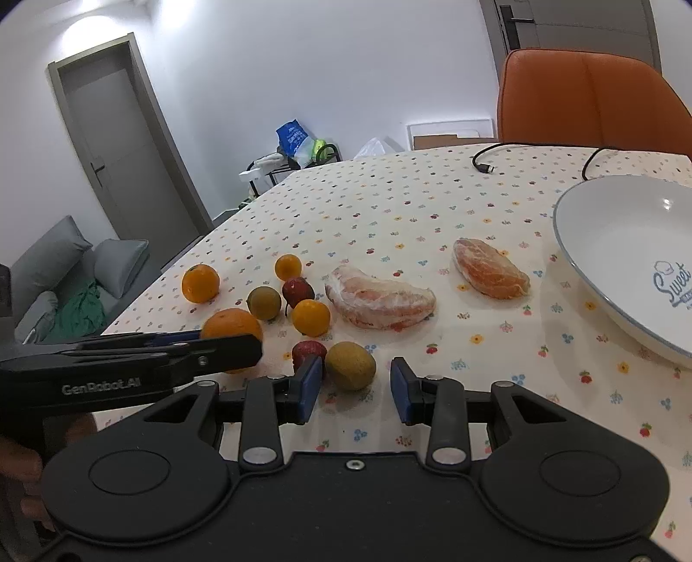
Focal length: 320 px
The spot at [496, 75] appears at a camera distance of 120 cm.
The straight-line distance between the spot at [451, 83] and the spot at [496, 75] is 23 cm.
The spot at [330, 344] is at a depth of 20 cm.
From the viewpoint of this photo, the spot at [451, 83] is 133 cm away.
The depth of the spot at [91, 214] exceeds that of the spot at [566, 126] by 130 cm.
For the spot at [94, 297] versus the spot at [248, 29], the deeper object is the spot at [248, 29].
